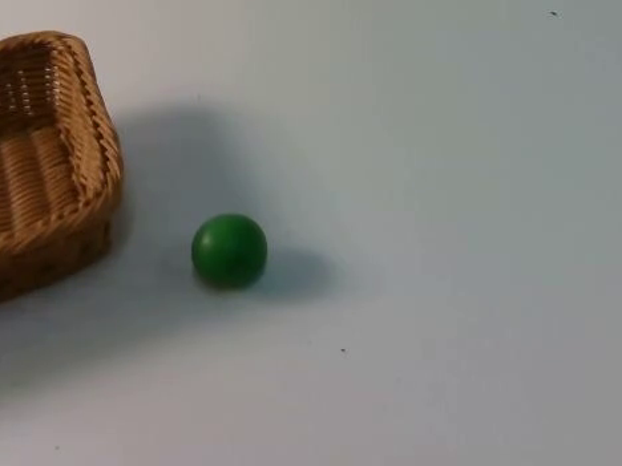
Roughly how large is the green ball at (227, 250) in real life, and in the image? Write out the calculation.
Real size ≈ 4.2 cm
Edge pixels: (192, 250), (266, 250)
Apparent size = 266 - 192 = 74 px
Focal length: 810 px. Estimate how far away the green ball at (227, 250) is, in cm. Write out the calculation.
Distance = focal length × real size / apparent size = 810 × 4.2 / 74 = 46.0 cm
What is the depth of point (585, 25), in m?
0.667
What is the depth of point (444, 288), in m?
0.480
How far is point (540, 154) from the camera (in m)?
0.560
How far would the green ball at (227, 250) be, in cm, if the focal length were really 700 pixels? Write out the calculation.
Distance = focal length × real size / apparent size = 700 × 4.2 / 74 = 39.7 cm
